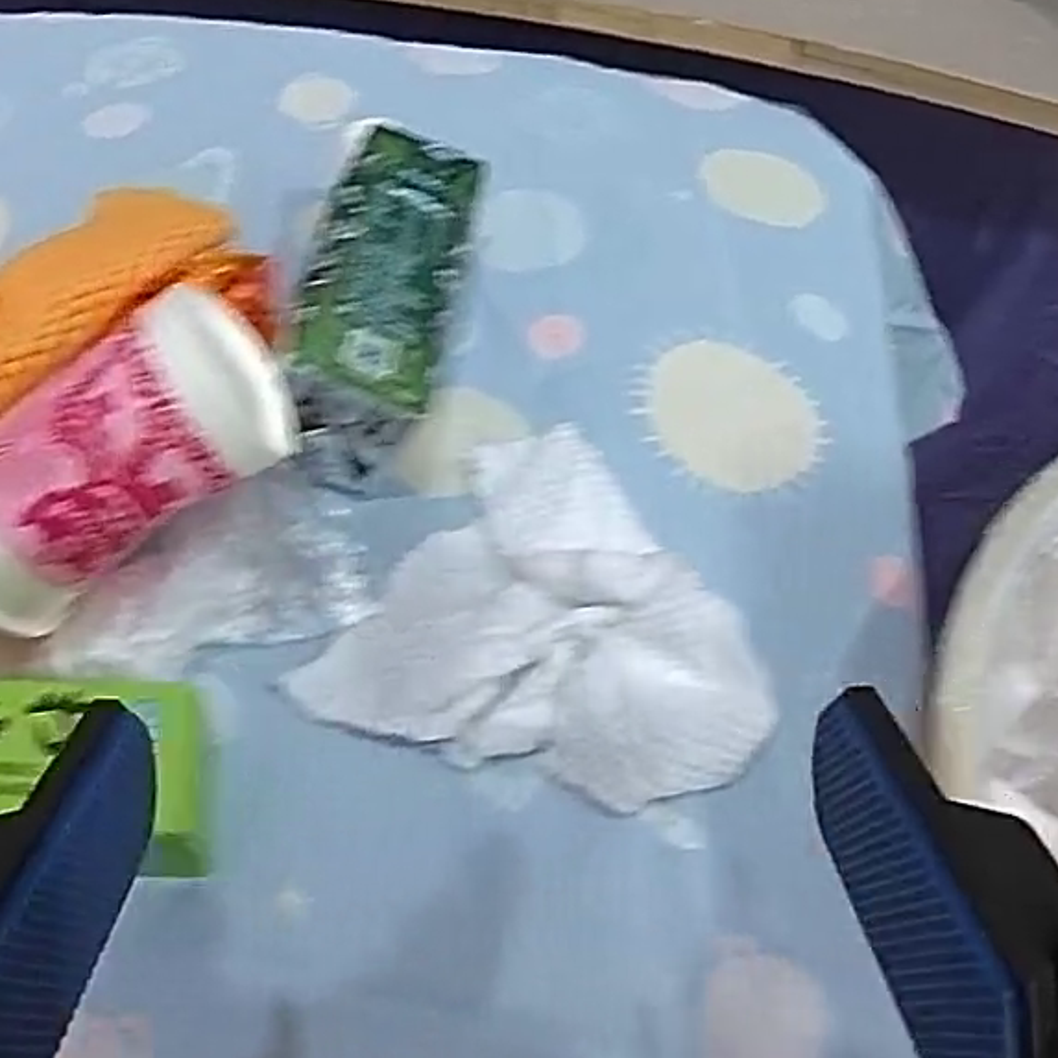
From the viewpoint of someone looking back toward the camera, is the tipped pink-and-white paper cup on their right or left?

Right.

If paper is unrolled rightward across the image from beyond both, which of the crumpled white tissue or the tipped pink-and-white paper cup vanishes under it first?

The tipped pink-and-white paper cup.

